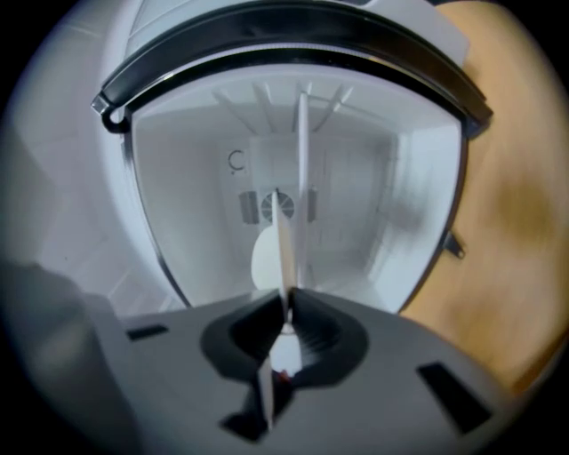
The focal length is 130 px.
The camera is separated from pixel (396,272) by 22 centimeters.
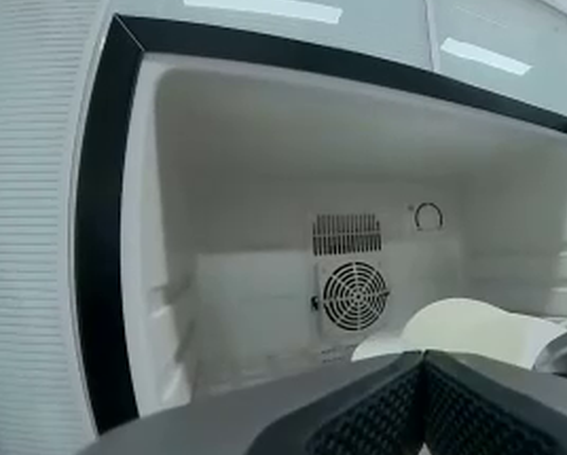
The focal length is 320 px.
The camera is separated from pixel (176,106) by 17 centimeters.
